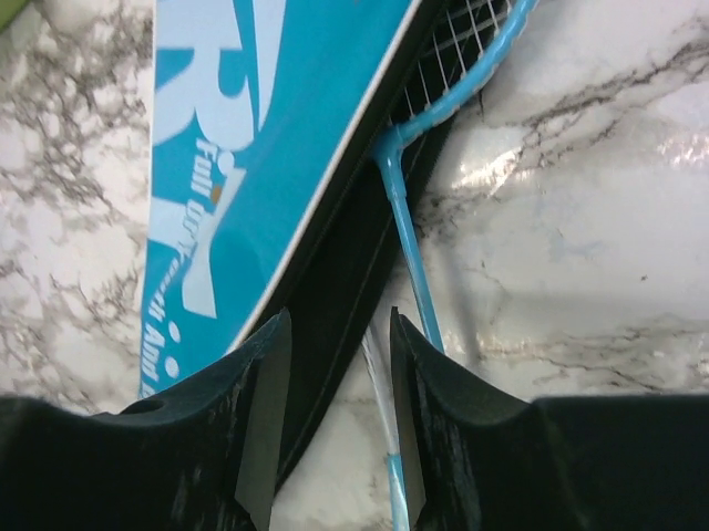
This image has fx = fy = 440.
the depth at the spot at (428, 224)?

0.22 metres

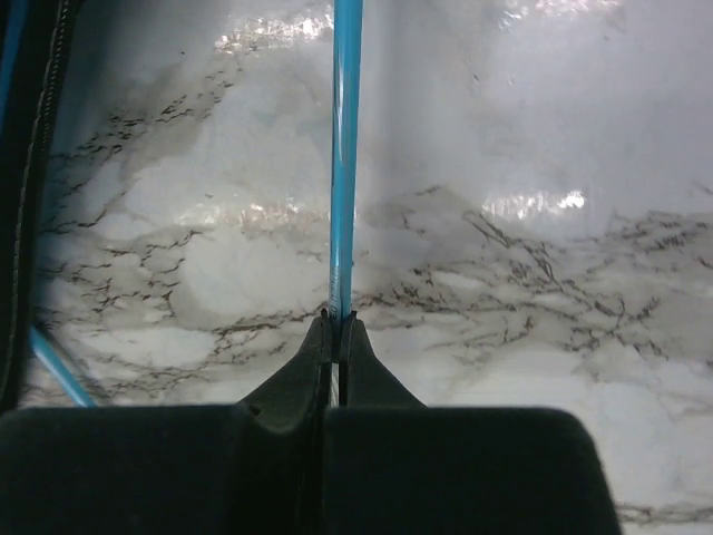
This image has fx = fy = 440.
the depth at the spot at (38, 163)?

0.16 metres

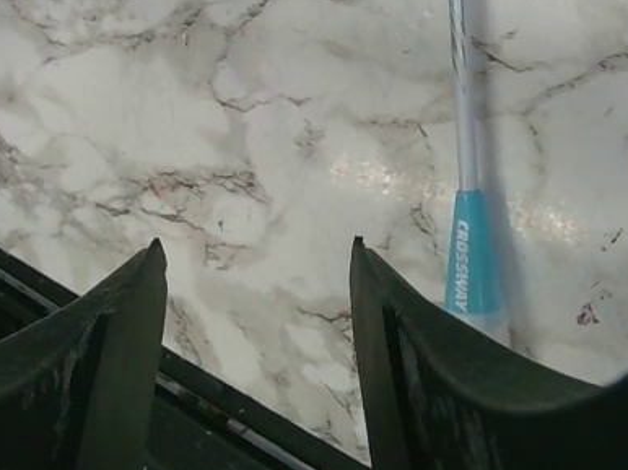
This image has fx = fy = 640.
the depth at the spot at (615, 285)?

0.22 metres

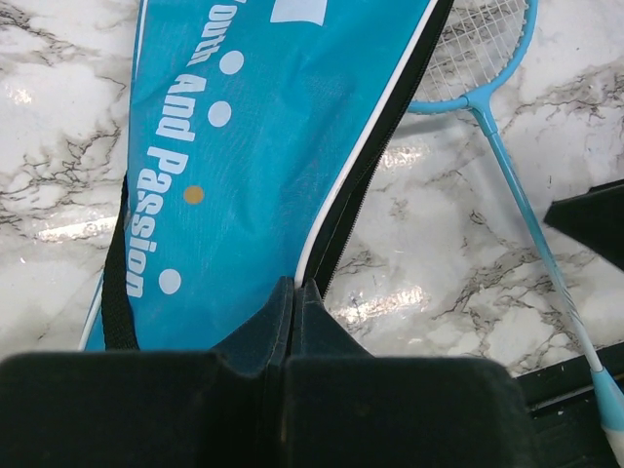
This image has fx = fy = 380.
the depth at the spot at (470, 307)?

0.28 metres

